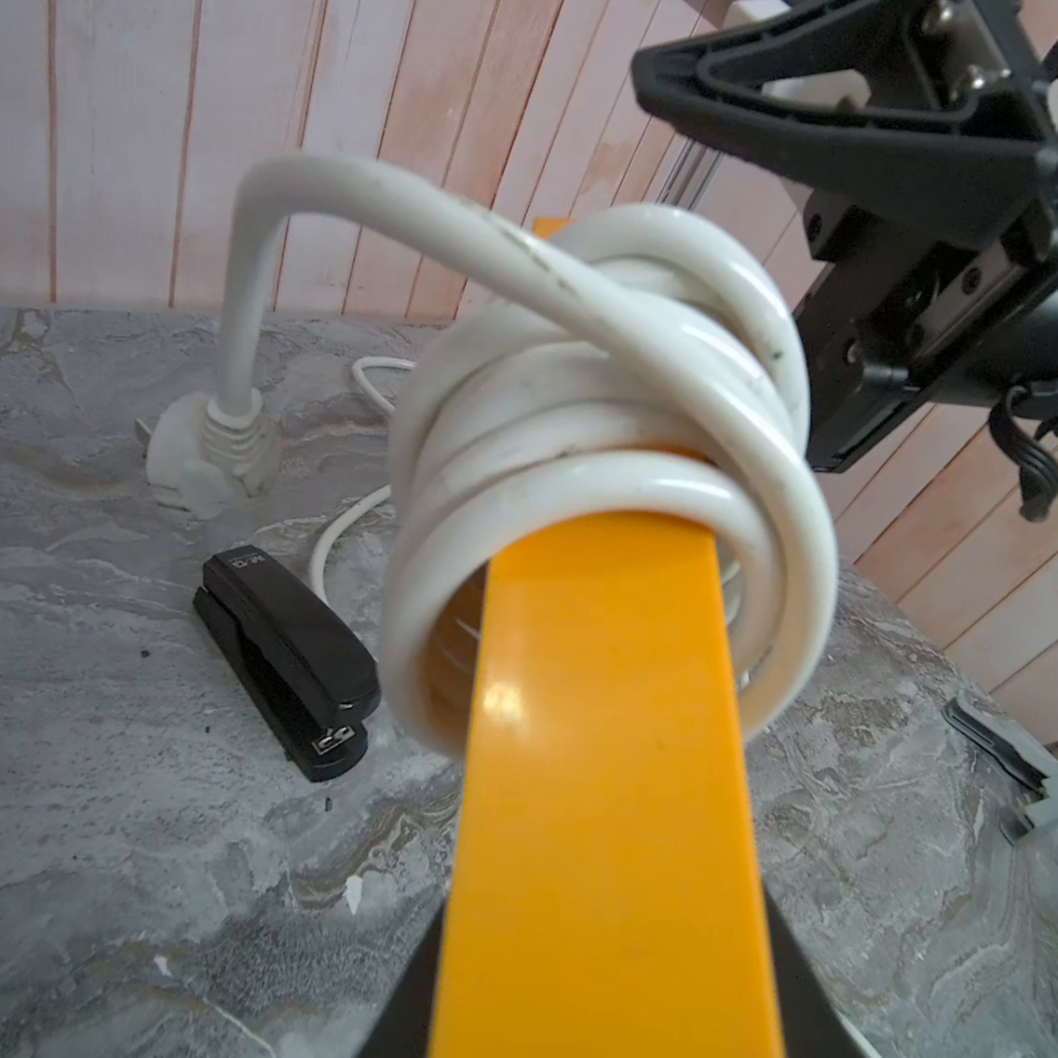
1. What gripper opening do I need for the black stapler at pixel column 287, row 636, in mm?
50mm.
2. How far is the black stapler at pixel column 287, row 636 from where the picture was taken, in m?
0.258m.
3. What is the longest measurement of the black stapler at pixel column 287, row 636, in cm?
10.5cm.
